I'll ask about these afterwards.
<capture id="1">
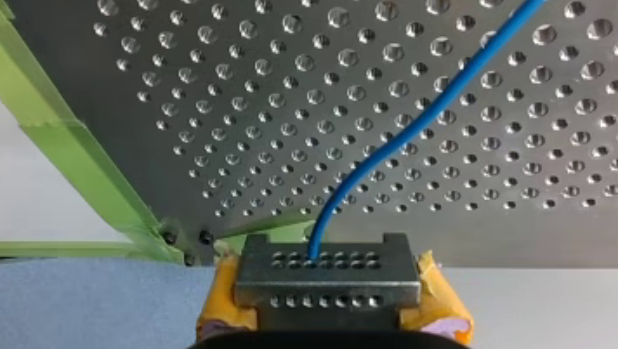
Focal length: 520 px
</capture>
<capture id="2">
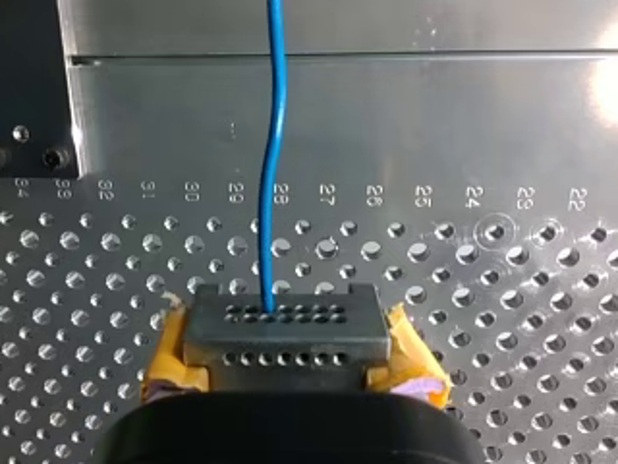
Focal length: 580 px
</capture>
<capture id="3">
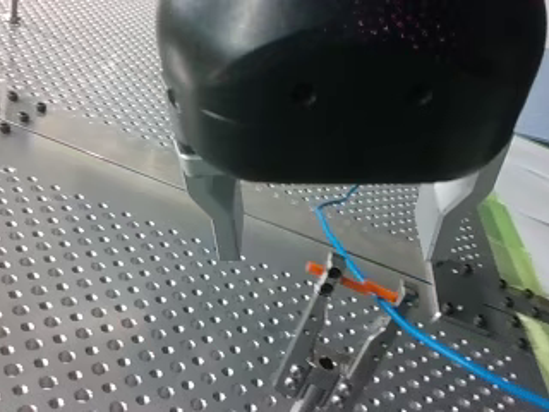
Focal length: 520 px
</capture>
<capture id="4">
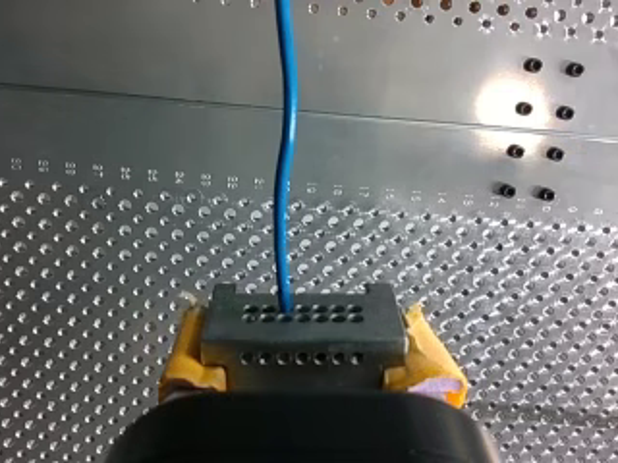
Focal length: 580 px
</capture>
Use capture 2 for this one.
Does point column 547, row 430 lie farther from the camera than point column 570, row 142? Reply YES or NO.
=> YES
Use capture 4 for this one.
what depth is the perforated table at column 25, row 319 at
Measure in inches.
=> 18.3 in
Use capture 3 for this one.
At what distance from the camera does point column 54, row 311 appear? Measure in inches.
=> 12.9 in
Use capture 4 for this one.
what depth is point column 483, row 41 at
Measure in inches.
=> 16.3 in
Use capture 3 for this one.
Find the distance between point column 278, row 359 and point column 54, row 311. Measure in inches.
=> 5.8 in
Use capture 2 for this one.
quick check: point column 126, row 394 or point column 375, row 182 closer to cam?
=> point column 375, row 182
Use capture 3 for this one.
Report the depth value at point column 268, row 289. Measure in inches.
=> 16.2 in
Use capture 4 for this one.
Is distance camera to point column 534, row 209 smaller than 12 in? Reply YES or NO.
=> NO
